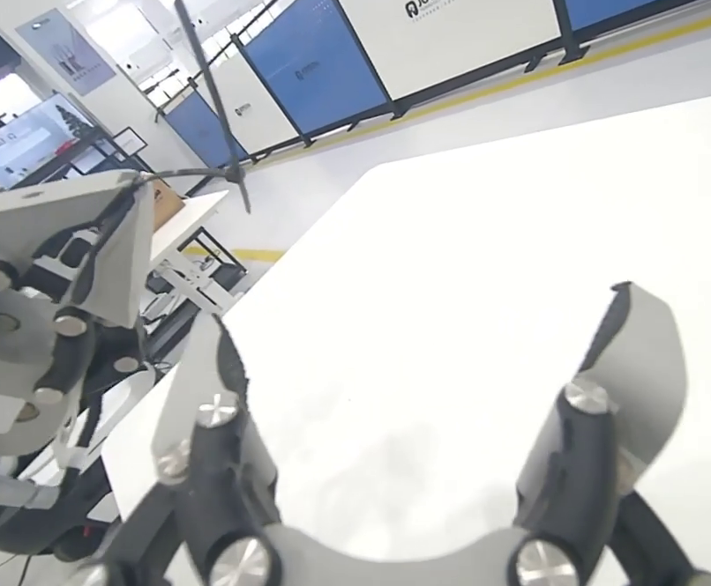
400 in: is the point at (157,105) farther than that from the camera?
No.

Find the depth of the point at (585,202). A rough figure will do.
31 cm.

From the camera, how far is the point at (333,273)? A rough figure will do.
50 cm.

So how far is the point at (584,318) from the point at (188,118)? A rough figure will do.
493 cm.

